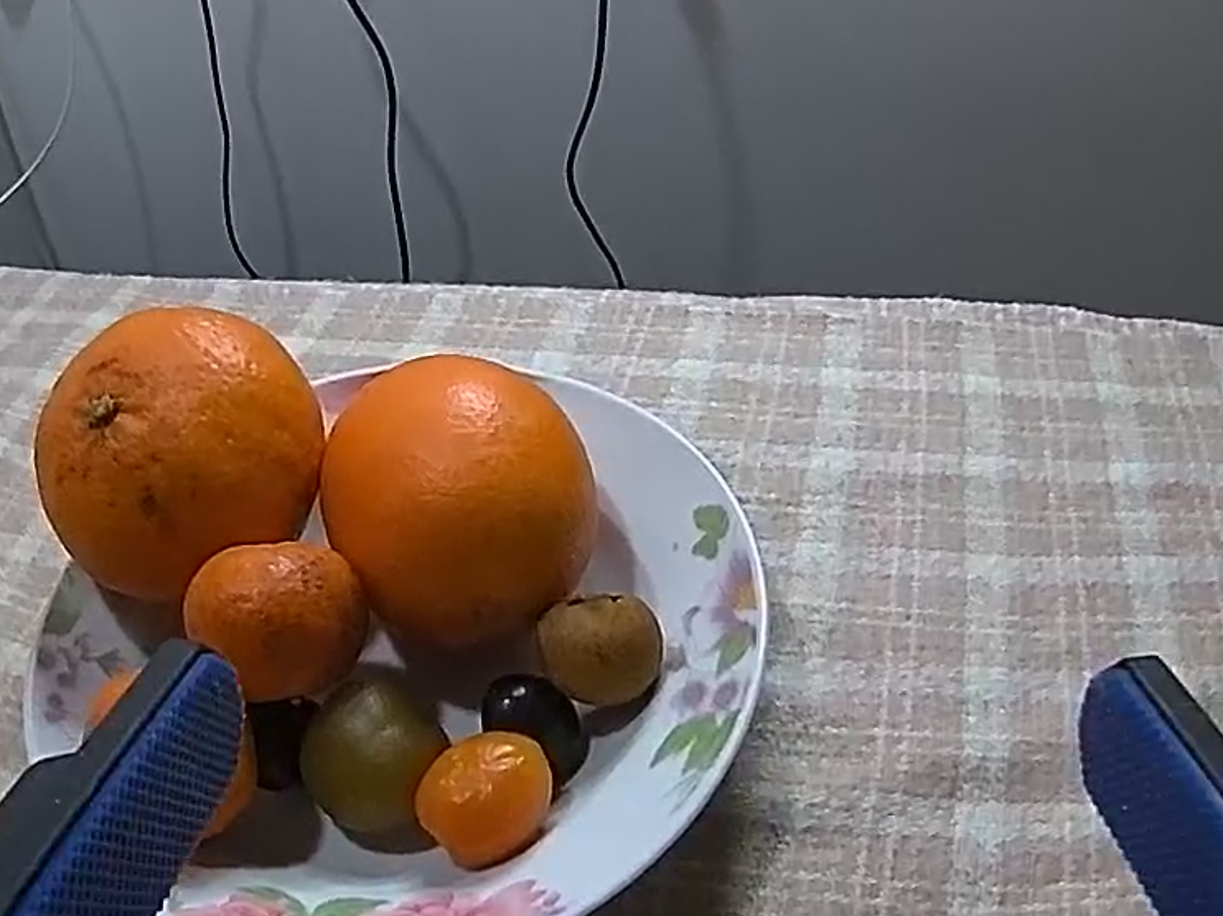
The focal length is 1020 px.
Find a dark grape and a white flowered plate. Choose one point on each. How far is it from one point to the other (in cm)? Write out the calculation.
Dark grape: at (534, 724), depth: about 20.6 cm
White flowered plate: at (646, 814), depth: about 18.1 cm
Difference across the image: about 2.6 cm
Depth difference = 20.6 - 18.1 = 2.5 cm
Total distance = sqrt(difference across the image^2 + depth difference^2) = sqrt(2.6^2 + 2.5^2) = 3.6 cm
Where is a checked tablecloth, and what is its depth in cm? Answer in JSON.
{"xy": [1058, 518], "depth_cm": 27.2}
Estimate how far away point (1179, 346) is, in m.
0.33
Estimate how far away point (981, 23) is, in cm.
45.5
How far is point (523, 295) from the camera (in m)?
0.37
